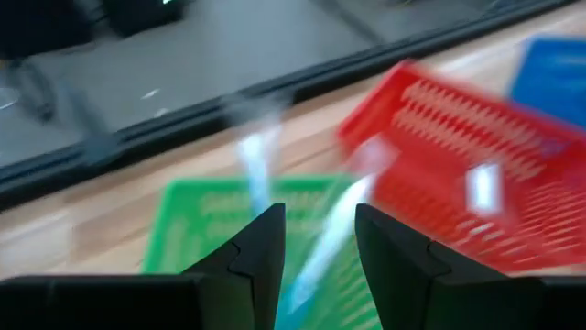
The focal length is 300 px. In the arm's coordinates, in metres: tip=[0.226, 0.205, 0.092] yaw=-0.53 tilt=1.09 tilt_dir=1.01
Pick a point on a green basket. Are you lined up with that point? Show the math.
Green basket: pixel (198, 215)
Going straight down, the gripper lands at: (304, 302)
Offset right in the image: about -0.067 m
Offset up in the image: about 0.041 m
Image right, in the arm's axes = (cos(yaw), sin(yaw)) = (cos(-0.53), sin(-0.53)) = (0.863, -0.506)
Image up, in the arm's axes = (-sin(yaw), cos(yaw)) = (0.506, 0.863)
Move = offset right * image right + offset up * image up = -0.067 * (0.863, -0.506) + 0.041 * (0.506, 0.863) = (-0.037, 0.069) m
Target = tip + move = (0.226, 0.205) + (-0.037, 0.069) = (0.189, 0.274) m
Distance to move = sqrt((-0.037)^2 + 0.069^2) = 0.078 m
Lined up (within 0.02 m)? 0.078 >= 0.02, so no
